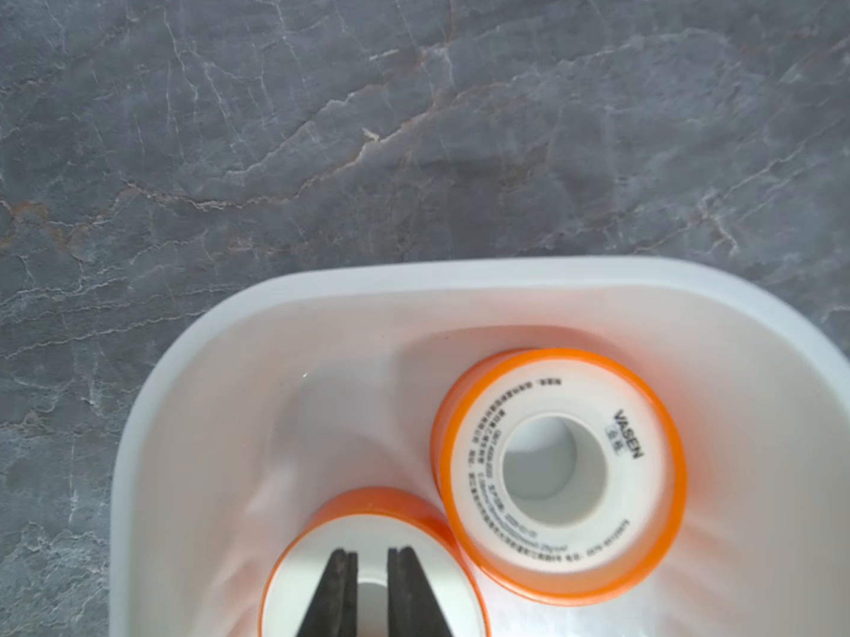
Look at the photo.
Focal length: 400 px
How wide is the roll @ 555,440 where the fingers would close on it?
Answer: 7 centimetres
